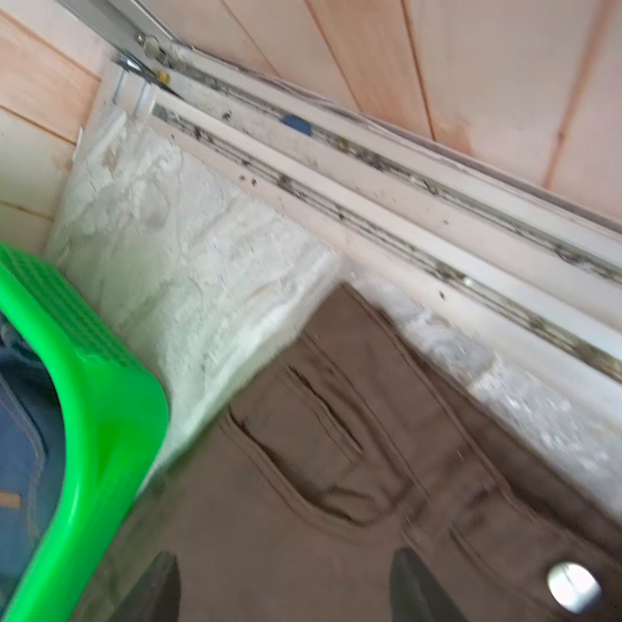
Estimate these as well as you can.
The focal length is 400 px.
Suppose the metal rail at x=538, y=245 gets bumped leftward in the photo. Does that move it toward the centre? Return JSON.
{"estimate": "yes"}

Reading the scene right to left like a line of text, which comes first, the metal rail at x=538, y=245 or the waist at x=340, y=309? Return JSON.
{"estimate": "the metal rail"}

